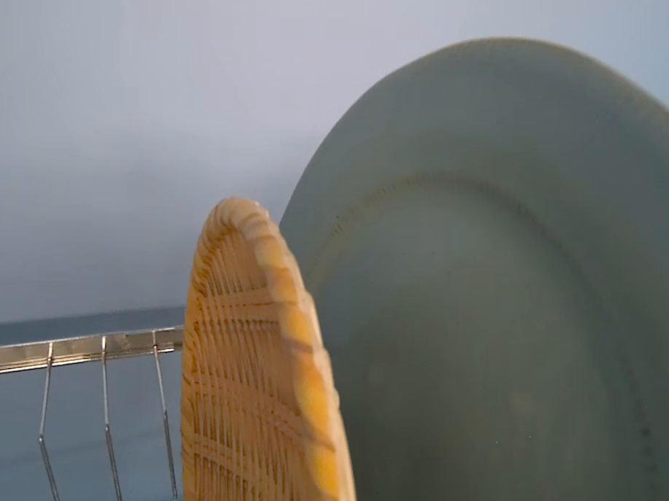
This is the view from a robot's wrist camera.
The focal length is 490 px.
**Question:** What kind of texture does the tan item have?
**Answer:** It has a woven texture, with a wrapped, ridged rim.

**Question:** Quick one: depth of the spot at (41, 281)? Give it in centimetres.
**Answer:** 28.8

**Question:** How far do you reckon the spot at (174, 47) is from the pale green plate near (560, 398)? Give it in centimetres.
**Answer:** 23.2

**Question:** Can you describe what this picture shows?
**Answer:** A woven, tan basket-like item stands upright beside a large grey-green plate, with part of a metal wire rack at the left and a plain pale wall behind.

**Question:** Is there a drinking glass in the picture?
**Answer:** No, there is no drinking glass in view.

